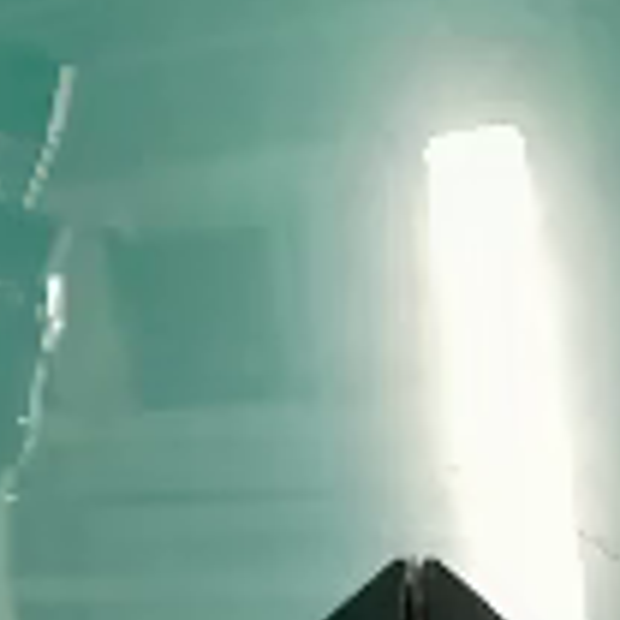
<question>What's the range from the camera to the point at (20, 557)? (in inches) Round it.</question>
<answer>It's roughly 14 in from the lens.</answer>
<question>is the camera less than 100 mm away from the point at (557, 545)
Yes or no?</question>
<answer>no</answer>
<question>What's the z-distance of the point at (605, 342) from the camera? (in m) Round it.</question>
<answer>Close to 0.29 m.</answer>
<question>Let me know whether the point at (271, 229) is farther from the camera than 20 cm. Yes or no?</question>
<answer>yes</answer>
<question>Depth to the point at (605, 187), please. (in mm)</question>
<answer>I'd estimate 285 mm.</answer>
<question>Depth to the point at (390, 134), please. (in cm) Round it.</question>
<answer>31 cm, roughly.</answer>
